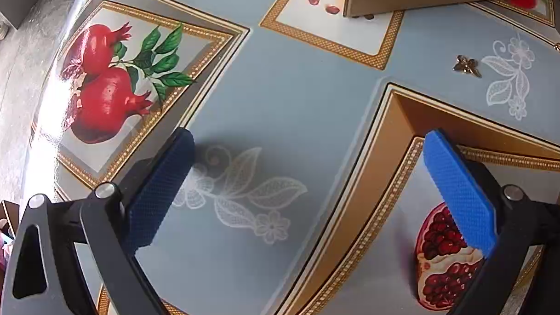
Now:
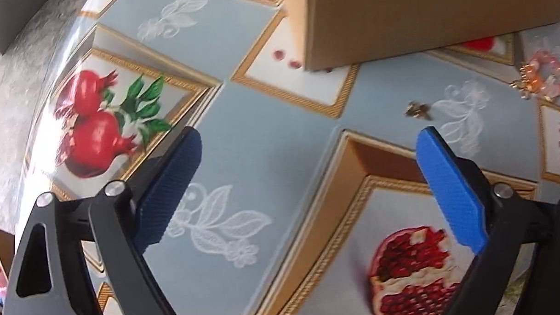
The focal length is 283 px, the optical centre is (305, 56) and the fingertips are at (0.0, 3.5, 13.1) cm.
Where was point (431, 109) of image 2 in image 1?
[480, 65]
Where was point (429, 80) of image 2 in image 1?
[476, 34]
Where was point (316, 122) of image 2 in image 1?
[357, 73]
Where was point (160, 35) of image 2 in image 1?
out of view
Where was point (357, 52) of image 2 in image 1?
out of view
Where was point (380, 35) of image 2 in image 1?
out of view
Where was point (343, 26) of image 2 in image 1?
out of view
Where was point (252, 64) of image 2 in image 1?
[283, 8]
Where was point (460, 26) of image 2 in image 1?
out of view
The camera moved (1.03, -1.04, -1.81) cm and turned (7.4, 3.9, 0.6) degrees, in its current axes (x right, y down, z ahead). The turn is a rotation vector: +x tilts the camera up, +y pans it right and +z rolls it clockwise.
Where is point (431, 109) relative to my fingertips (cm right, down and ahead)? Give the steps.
In image 1: (480, 65)
Lens distortion: too large to triangulate
Depth ≈ 15.6 cm
Right of the camera ≈ 7.6 cm
Down from the camera ≈ 3.2 cm
From the fingertips = (right, down, depth) - fingertips = (7.6, 3.2, 15.6) - (0.0, 3.5, 13.1) = (7.6, -0.3, 2.5) cm
Between the fingers? no
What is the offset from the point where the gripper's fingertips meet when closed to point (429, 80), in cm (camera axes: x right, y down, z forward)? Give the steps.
In image 1: (476, 34)
Lens distortion: too large to triangulate
Depth ≈ 17.0 cm
Right of the camera ≈ 8.0 cm
Down from the camera ≈ 1.6 cm
From the fingertips = (right, down, depth) - fingertips = (8.0, 1.6, 17.0) - (0.0, 3.5, 13.1) = (8.0, -1.9, 3.9) cm
Between the fingers? no
